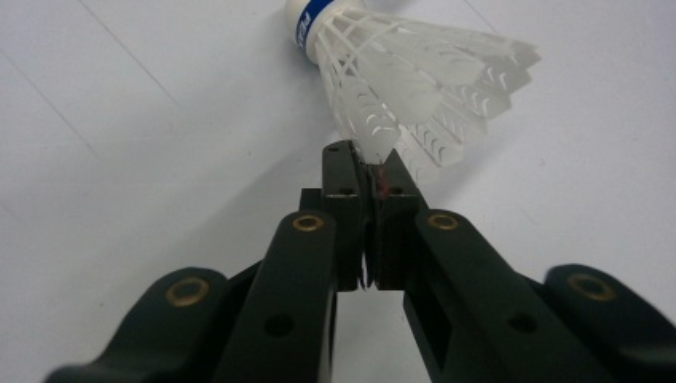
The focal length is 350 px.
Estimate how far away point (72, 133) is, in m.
0.115
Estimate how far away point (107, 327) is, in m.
0.106
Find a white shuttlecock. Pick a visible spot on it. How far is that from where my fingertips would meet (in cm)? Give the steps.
Where the fingertips would meet: at (353, 176), depth ~ 10.8 cm
White shuttlecock: at (421, 77), depth ~ 9.5 cm
Forward = object depth - fingertip depth = 9.5 - 10.8 = -1.3 cm
Right of the fingertips ~ 1.8 cm
Down from the fingertips ~ -2.7 cm
Straight-line distance = sqrt(forward**2 + right**2 + down**2) = sqrt((-1.3)**2 + 1.8**2 + (-2.7)**2) = 3.5 cm
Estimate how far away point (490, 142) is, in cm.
13.8
